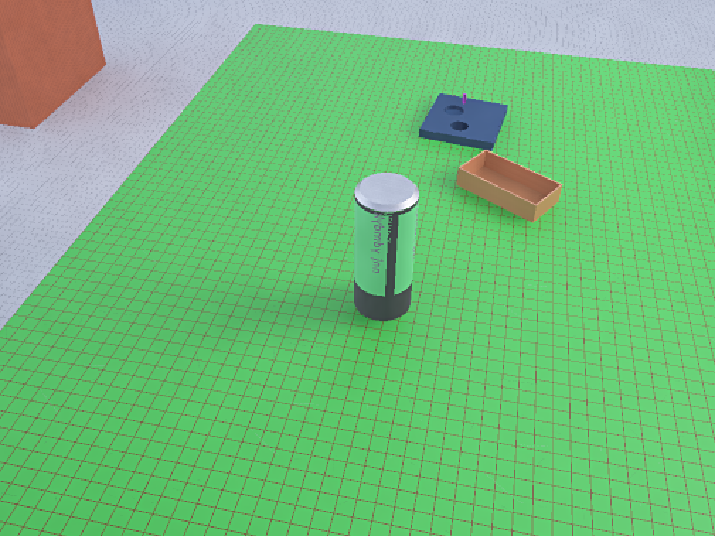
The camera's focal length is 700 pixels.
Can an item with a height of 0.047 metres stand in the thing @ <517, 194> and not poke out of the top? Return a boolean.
false
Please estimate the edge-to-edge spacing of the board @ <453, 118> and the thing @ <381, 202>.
0.271 metres
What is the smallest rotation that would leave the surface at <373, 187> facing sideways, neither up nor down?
90 degrees
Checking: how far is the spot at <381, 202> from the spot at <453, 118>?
0.381 metres
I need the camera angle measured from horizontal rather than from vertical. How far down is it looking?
42 degrees
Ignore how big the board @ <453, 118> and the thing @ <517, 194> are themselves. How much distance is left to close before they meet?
0.036 metres
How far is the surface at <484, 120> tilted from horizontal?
0 degrees
